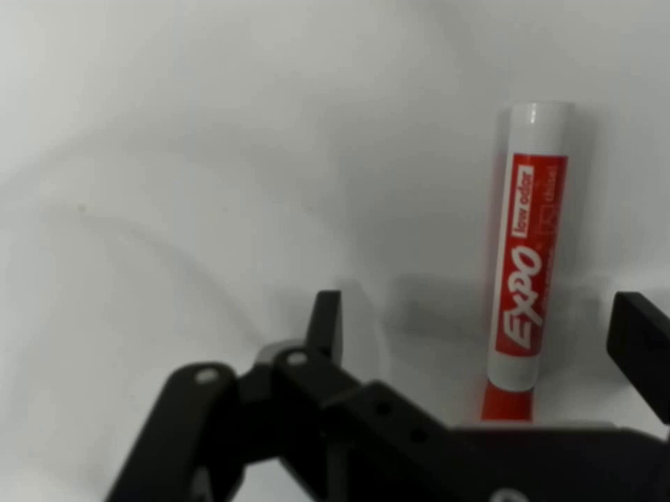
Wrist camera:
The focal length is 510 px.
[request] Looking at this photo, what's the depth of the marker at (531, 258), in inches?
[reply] Roughly 5.9 inches.
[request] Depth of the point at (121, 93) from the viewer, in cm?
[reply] Roughly 16.6 centimetres from the viewpoint.
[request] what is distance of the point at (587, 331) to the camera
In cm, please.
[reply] Its depth is about 17.1 centimetres.
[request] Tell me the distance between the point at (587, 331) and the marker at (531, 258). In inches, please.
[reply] approx 1.7 inches
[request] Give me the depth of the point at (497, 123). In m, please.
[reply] The point at (497, 123) sits about 0.157 metres away.
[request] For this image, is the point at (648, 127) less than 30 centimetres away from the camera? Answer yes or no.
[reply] Yes.
